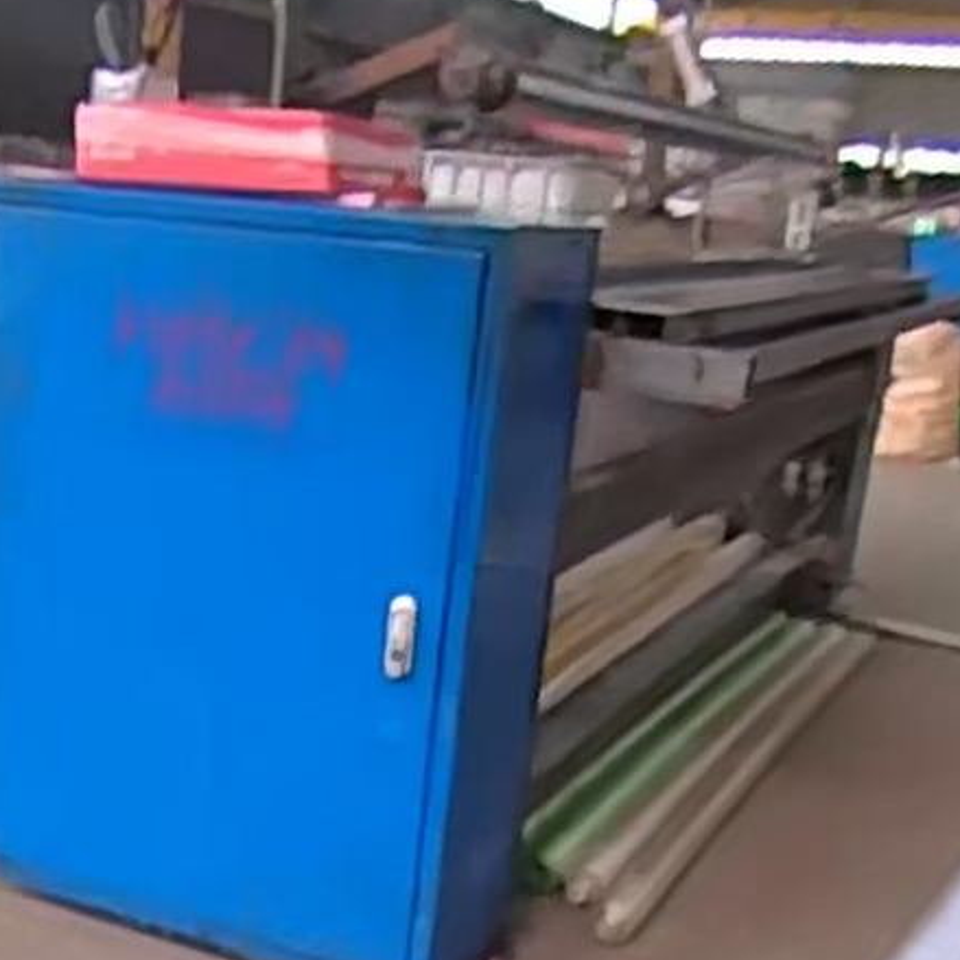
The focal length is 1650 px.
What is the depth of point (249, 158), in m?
1.746
